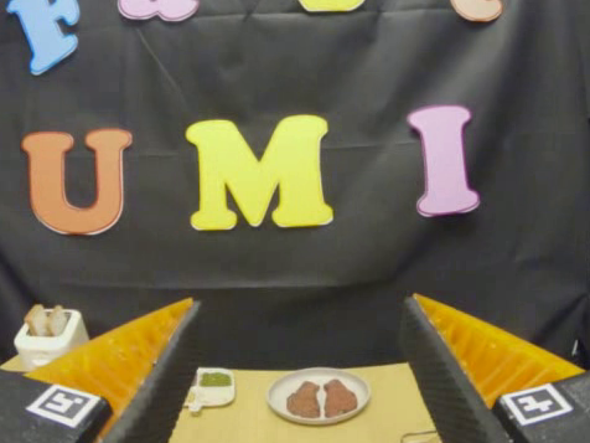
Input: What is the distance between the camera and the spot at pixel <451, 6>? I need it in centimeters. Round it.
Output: ~89 centimeters
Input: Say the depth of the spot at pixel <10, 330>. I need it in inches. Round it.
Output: ~33 inches
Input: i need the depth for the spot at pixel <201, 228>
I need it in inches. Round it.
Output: ~38 inches
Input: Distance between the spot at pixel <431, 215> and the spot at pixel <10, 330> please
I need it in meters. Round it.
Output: ~1.19 meters
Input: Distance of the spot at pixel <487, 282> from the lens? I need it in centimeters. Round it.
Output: ~97 centimeters
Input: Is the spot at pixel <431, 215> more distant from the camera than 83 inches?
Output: no
